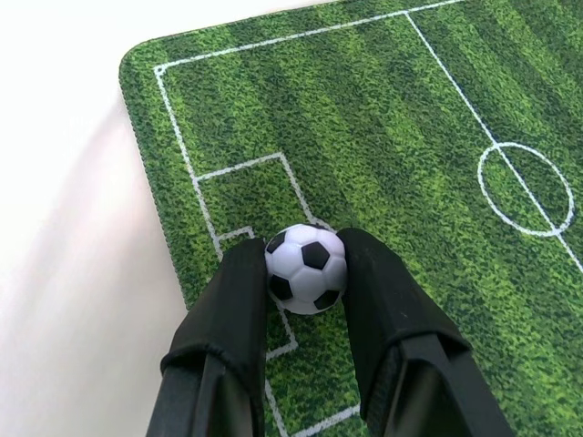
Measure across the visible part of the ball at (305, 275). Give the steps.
Physical size ~ 2.2 cm
Endpoints: (305, 225), (305, 314)
Apparent size = 314 - 225 = 89 px
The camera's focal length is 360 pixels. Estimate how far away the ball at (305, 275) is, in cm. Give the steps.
Distance from the camera = focal length * physical size / apparent size = 360 * 2.2 / 89 = 8.9 cm
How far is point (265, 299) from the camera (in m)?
0.080
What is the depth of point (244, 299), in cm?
6.8
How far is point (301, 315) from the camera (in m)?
0.103
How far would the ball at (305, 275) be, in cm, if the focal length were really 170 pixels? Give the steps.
Distance from the camera = focal length * physical size / apparent size = 170 * 2.2 / 89 = 4.2 cm
